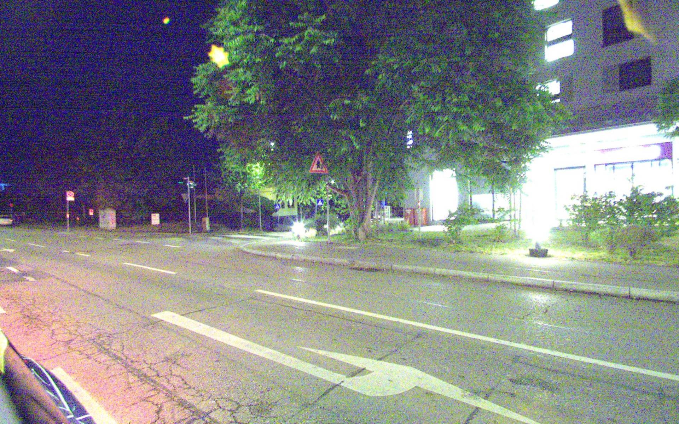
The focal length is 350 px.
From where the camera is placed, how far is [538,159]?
11752 mm

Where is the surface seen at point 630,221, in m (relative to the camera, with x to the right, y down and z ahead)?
(7.85, 0.28, 9.35)

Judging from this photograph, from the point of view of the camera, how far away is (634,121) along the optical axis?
14.0m

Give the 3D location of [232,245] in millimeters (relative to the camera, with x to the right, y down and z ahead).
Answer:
(-4778, 1595, 16514)

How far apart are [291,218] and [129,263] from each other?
3782 centimetres

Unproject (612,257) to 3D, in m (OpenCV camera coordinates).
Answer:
(6.24, 1.03, 7.92)

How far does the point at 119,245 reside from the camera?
16.2 metres

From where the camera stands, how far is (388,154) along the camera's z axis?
1043 centimetres

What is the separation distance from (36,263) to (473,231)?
1619 cm

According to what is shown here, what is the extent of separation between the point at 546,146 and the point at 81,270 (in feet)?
46.3

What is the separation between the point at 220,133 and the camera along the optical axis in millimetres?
11276

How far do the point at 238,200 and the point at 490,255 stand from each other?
3262cm

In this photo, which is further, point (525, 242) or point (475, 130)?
point (525, 242)

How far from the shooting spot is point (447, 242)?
11.6 metres

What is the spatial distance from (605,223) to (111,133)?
33740mm

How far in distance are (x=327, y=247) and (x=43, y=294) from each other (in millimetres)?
7199

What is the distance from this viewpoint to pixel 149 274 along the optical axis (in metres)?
8.25

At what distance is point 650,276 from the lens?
6297mm

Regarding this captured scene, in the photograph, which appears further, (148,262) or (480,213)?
(480,213)

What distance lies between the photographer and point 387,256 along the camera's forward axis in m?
9.50

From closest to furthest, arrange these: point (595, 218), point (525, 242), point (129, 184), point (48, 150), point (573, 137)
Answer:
point (595, 218) < point (525, 242) < point (573, 137) < point (129, 184) < point (48, 150)

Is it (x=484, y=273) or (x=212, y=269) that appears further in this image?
(x=212, y=269)

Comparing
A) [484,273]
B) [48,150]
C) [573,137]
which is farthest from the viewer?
[48,150]
